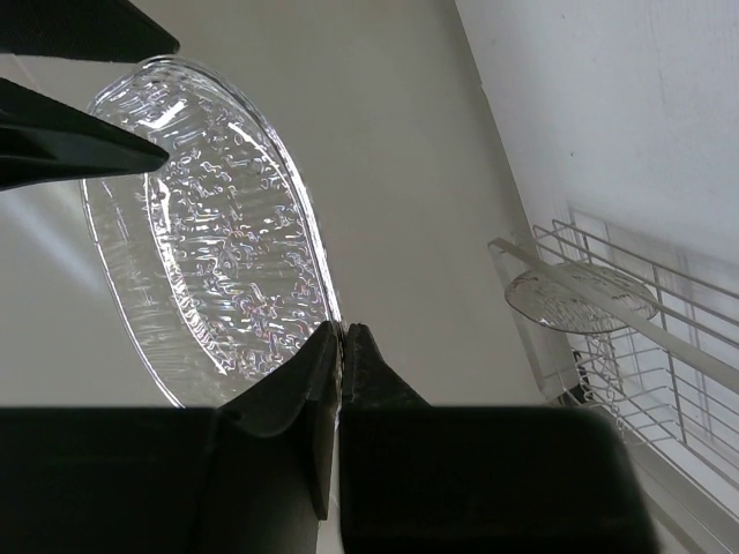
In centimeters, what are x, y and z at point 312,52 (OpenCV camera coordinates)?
(-6.5, -30.6, 60.2)

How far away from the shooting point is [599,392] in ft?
2.59

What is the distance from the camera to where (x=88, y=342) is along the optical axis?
2.168 ft

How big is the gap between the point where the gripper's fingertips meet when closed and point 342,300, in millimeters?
583

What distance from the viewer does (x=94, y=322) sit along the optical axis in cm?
65.3

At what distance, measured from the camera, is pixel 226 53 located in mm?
581

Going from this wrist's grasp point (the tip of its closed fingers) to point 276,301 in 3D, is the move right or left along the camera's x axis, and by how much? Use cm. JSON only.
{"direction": "left", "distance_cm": 2.7}

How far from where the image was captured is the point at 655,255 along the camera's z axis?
46.9 cm

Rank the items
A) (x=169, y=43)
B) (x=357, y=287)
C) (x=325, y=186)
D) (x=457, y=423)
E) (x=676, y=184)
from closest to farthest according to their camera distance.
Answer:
(x=457, y=423) → (x=169, y=43) → (x=676, y=184) → (x=325, y=186) → (x=357, y=287)

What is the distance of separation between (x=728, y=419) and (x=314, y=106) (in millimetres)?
622

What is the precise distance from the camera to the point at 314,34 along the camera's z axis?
1.950 feet

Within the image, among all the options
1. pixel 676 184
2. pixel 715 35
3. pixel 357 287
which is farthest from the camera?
pixel 357 287

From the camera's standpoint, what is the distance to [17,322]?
2.063ft

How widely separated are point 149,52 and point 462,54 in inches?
22.09

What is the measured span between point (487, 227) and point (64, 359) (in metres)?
0.68

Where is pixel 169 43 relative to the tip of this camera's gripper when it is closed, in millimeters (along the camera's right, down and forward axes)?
(-73, -114, 34)

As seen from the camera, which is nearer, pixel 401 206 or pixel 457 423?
pixel 457 423

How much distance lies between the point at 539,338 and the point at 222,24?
2.360ft

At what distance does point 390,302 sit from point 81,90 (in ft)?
1.69

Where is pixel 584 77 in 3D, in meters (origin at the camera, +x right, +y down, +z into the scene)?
(0.218, -0.199, 0.438)

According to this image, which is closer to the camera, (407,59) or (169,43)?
(169,43)

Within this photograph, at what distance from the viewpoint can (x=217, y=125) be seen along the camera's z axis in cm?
15.4

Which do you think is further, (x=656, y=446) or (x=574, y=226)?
(x=656, y=446)

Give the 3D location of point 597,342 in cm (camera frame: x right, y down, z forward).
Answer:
(36.7, 9.4, 69.8)

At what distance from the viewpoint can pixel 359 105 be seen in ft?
2.09

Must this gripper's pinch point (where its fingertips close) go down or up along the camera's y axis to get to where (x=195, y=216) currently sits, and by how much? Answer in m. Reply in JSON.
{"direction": "up", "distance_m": 0.043}

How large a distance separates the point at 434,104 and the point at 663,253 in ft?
1.20
